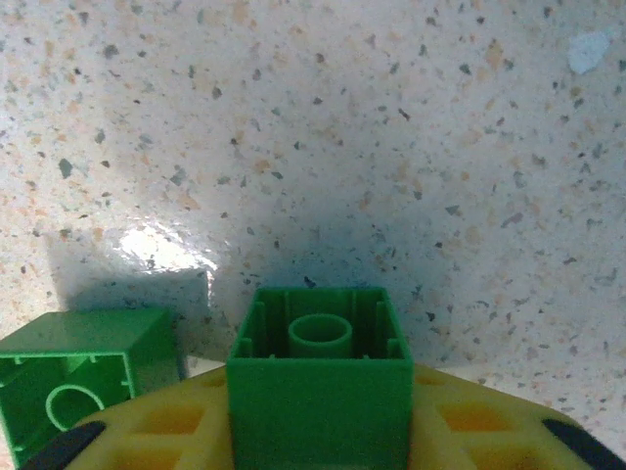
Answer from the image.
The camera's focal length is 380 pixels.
[INFO] measured depth of the spot at pixel (284, 51): 8.0 cm
[INFO] 3D dist the spot at pixel (284, 51) to the loose green lego at pixel (322, 393): 6.7 cm
[INFO] the spot at pixel (44, 404) camera depth: 8.9 cm
[INFO] the spot at pixel (529, 278) depth estimate: 9.0 cm
[INFO] the loose green lego at pixel (322, 393) z distance from camera: 6.4 cm
